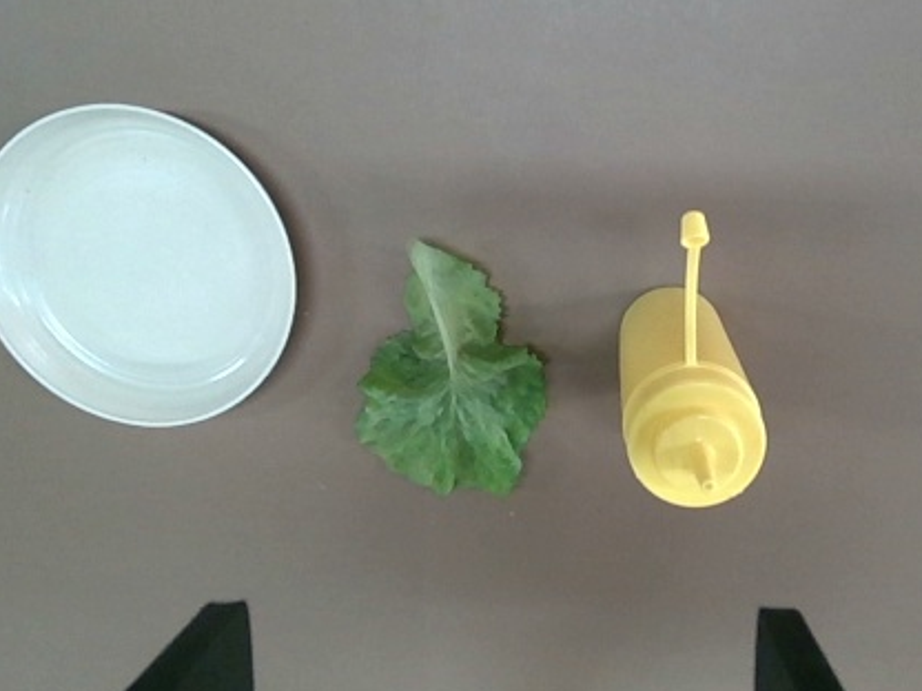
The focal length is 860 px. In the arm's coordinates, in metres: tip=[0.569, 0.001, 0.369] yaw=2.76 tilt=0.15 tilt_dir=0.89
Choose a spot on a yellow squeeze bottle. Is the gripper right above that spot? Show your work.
Yellow squeeze bottle: at (692, 424)
Going straight down, the gripper lands at: (570, 258)
Gap right in the picture ≈ 0.057 m
Gap up in the picture ≈ -0.040 m
Picture right, in the arm's axes = (cos(yaw), sin(yaw)) = (cos(2.76), sin(2.76)) = (-0.928, 0.372)
Picture up, in the arm's axes = (-sin(yaw), cos(yaw)) = (-0.372, -0.928)
Move = gap right × picture right + gap up × picture up = 0.057 × (-0.928, 0.372) + (-0.040) × (-0.372, -0.928) = (-0.038, 0.058) m
Target = tip + move = (0.569, 0.001) + (-0.038, 0.058) = (0.531, 0.059) m
Distance to move = √((-0.038)² + 0.058²) = 0.069 m
Lined up (within 0.02 m)? 0.069 ≥ 0.02, so no
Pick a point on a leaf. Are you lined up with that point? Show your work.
Leaf: at (453, 413)
Going straight down, the gripper lands at: (570, 258)
Gap right in the picture ≈ -0.074 m
Gap up in the picture ≈ -0.095 m
Picture right, in the arm's axes = (cos(yaw), sin(yaw)) = (cos(2.76), sin(2.76)) = (-0.928, 0.372)
Picture up, in the arm's axes = (-sin(yaw), cos(yaw)) = (-0.372, -0.928)
Move = gap right × picture right + gap up × picture up = -0.074 × (-0.928, 0.372) + (-0.095) × (-0.372, -0.928) = (0.104, 0.061) m
Target = tip + move = (0.569, 0.001) + (0.104, 0.061) = (0.673, 0.062) m
Distance to move = √(0.104² + 0.061²) = 0.121 m
Lined up (within 0.02 m)? 0.121 ≥ 0.02, so no
